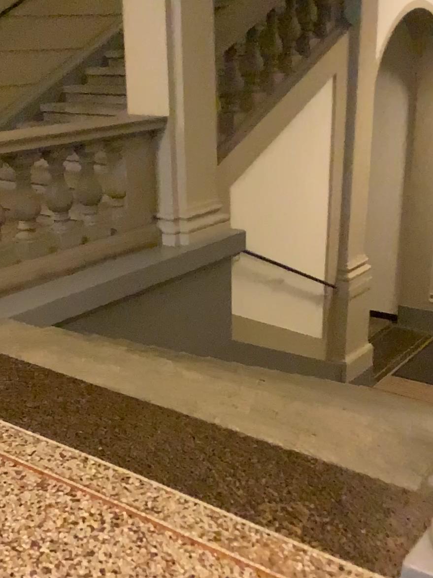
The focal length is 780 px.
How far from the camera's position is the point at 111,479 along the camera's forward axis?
8.54 feet

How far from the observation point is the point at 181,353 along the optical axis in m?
4.29

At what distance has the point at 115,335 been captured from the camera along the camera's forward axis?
14.8 ft

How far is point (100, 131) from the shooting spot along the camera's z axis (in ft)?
15.9

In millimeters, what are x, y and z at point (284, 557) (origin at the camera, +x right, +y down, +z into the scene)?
(195, 762, 2195)

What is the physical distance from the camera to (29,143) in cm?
450

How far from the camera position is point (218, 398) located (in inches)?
126

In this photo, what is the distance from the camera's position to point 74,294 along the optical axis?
4.67 metres

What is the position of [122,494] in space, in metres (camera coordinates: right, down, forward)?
(-0.31, 0.67, 2.51)

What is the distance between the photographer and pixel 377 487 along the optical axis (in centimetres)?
255

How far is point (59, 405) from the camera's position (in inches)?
124

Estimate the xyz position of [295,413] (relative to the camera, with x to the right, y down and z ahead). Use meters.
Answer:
(0.31, 0.49, 3.07)
